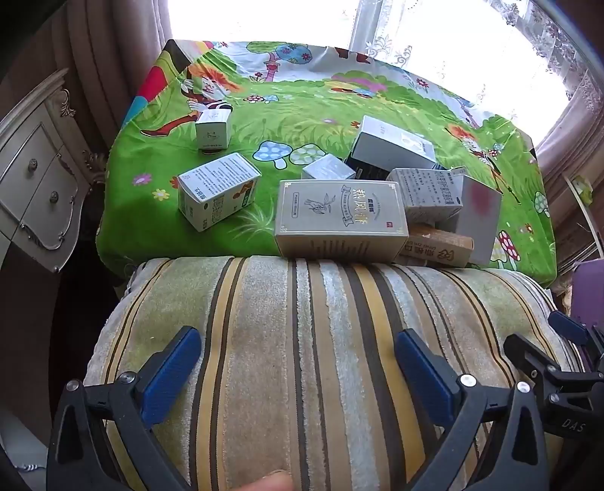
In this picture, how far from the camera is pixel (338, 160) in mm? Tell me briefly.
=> In camera coordinates, pixel (338, 160) has a depth of 209 millimetres.
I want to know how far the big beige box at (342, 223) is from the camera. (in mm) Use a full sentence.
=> From the look of it, the big beige box at (342, 223) is 158 millimetres from the camera.
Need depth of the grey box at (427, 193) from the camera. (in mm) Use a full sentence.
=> The grey box at (427, 193) has a depth from the camera of 178 millimetres.
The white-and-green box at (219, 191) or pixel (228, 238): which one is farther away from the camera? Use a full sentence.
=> From the camera's viewpoint, the farther of the white-and-green box at (219, 191) and pixel (228, 238) is pixel (228, 238).
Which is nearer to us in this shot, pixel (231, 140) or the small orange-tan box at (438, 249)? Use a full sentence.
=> In the depth comparison of pixel (231, 140) and the small orange-tan box at (438, 249), the closer one is the small orange-tan box at (438, 249).
